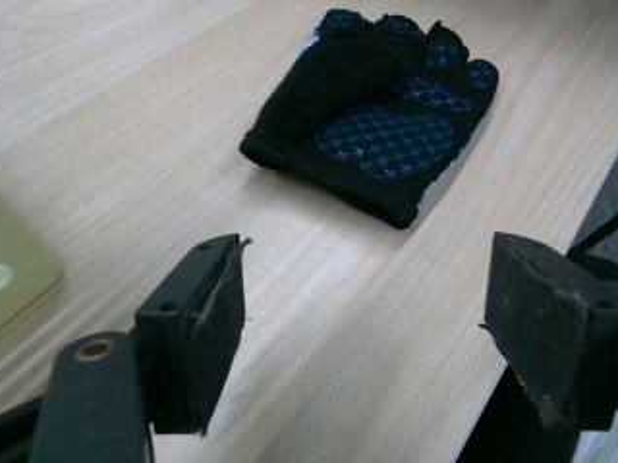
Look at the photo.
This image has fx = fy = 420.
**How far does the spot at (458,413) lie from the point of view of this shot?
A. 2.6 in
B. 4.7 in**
B

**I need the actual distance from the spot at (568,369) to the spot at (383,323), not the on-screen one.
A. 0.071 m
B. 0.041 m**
A

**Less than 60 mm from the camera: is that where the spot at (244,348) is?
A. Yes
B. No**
B

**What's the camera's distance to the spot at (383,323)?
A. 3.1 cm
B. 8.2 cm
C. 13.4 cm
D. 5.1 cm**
C

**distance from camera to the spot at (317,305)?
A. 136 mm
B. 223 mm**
A

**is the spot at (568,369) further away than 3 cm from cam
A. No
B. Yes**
B

